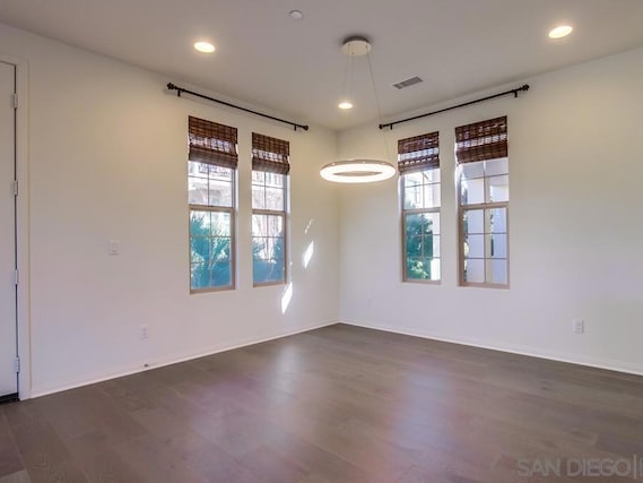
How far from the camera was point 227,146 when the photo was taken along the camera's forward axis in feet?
15.0

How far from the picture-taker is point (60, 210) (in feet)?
11.0

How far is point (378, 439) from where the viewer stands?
2.41 metres

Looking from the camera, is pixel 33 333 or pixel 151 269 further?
pixel 151 269

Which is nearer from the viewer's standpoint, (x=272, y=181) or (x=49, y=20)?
(x=49, y=20)

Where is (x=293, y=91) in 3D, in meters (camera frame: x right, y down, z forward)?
(-0.32, -1.73, 4.46)

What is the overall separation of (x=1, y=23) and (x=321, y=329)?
15.1ft

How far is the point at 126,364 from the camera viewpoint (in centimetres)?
371

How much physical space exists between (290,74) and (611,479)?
4.04 metres

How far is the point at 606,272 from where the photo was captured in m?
3.69

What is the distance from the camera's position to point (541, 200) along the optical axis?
407cm

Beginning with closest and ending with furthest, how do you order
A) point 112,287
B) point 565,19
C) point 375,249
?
1. point 565,19
2. point 112,287
3. point 375,249

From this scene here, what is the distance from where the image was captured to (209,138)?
14.4 ft

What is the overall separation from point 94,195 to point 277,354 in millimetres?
2423

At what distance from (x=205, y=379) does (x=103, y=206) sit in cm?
184

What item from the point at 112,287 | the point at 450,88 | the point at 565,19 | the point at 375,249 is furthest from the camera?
the point at 375,249

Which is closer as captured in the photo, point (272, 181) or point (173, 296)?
point (173, 296)

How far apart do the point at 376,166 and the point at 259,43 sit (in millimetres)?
1492

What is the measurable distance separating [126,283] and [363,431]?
260 cm

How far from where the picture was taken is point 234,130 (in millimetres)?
4642

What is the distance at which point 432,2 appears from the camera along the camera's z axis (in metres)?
2.83

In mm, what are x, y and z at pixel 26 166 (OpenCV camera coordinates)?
(-2392, -605, 3180)

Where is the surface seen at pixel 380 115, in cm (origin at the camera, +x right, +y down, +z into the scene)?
(82, -174, 534)
